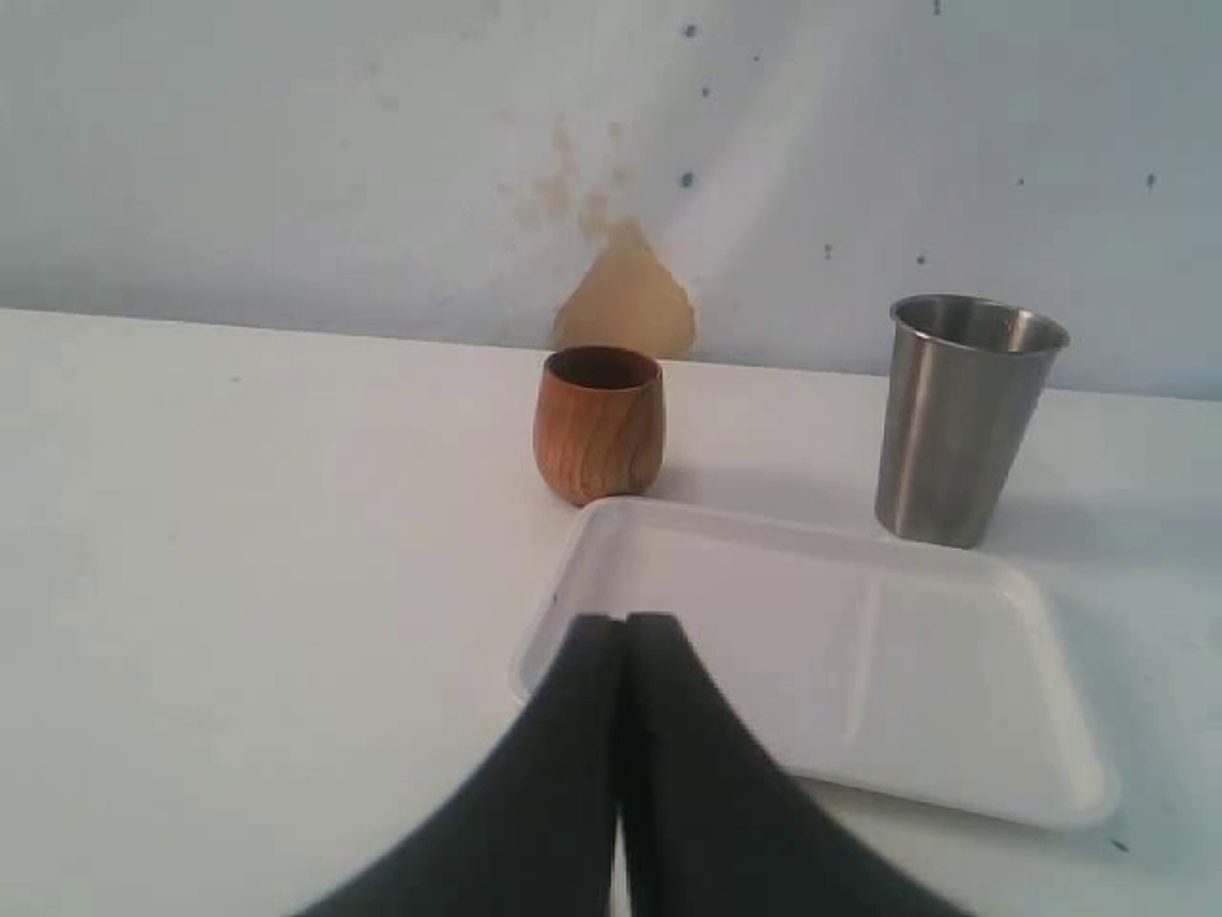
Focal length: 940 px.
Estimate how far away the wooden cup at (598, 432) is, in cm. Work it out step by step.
Actual size: about 8.6 cm
Edges: (598, 346), (598, 497)
Size in pixels = 497 - 346 = 151 px
Distance = focal length * actual size / size in pixels = 940 * 8.6 / 151 = 53.5 cm
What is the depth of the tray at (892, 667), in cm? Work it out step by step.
Actual size: about 22.5 cm
Edges: (548, 592), (1084, 706)
Size in pixels = sqrt((1084 - 548)^2 + (706 - 592)^2) = 548 px
Distance = focal length * actual size / size in pixels = 940 * 22.5 / 548 = 38.6 cm
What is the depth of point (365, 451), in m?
0.577
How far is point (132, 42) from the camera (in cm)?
70.2
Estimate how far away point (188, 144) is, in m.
0.739
